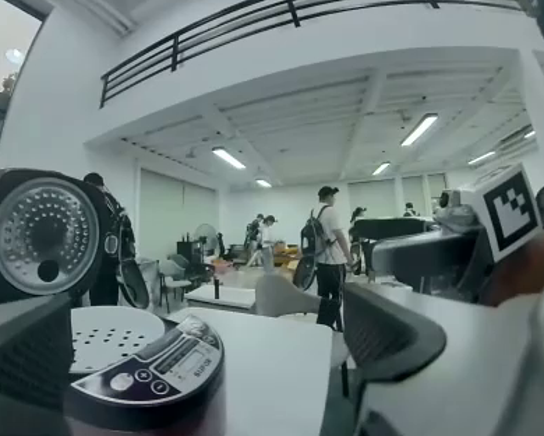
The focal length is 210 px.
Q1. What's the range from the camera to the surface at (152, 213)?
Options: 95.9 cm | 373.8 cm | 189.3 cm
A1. 373.8 cm

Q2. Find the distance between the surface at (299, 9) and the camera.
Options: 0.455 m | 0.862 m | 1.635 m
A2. 1.635 m

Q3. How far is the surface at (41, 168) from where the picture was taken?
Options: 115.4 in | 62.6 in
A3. 62.6 in

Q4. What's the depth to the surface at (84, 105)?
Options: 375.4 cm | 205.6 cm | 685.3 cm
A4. 205.6 cm

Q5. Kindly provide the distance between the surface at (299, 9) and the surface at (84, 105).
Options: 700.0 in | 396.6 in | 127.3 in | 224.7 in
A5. 127.3 in

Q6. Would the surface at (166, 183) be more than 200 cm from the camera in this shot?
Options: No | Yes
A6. Yes

